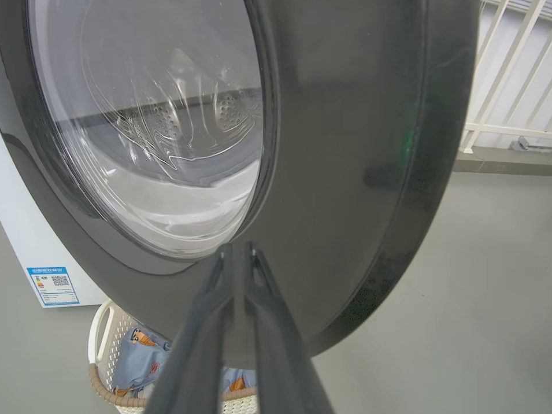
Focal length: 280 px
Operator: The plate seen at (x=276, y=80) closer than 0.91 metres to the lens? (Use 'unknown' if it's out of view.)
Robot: unknown
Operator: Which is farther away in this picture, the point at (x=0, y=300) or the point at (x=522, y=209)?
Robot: The point at (x=522, y=209)
